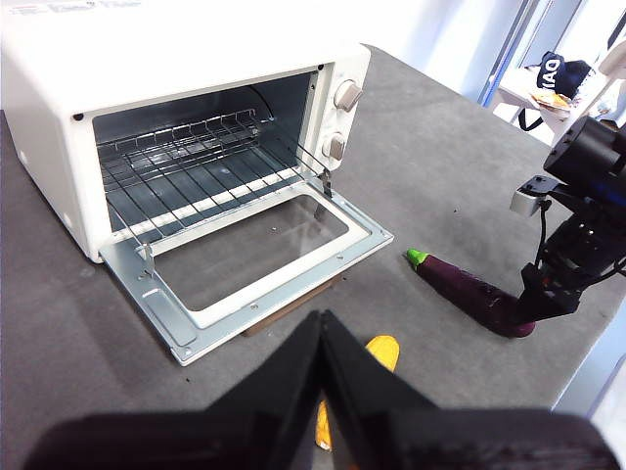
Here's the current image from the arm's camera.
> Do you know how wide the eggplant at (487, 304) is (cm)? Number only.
4.3
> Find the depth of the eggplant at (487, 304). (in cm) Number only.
51.9
